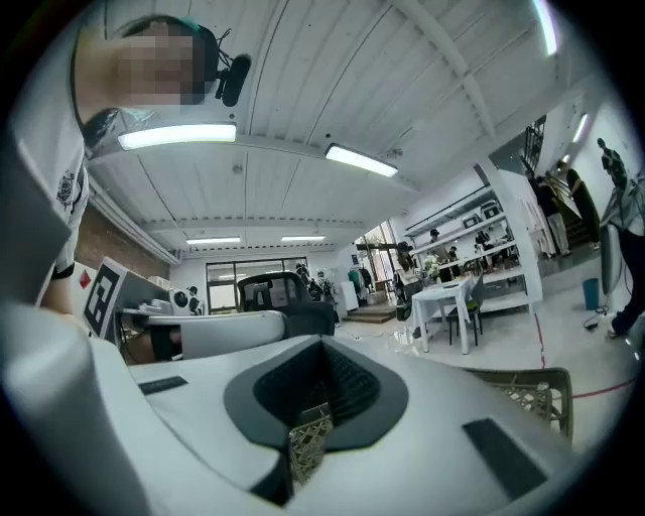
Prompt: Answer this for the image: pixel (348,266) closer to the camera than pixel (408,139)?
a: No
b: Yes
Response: a

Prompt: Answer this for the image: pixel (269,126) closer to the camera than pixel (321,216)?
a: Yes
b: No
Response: a

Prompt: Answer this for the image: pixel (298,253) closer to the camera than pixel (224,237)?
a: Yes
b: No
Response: b

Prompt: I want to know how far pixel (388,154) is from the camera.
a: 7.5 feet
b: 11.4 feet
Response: a

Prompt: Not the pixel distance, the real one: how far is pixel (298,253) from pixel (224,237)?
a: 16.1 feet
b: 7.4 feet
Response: b

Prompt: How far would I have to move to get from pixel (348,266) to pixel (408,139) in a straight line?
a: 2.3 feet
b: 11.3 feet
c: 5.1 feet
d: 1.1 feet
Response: b

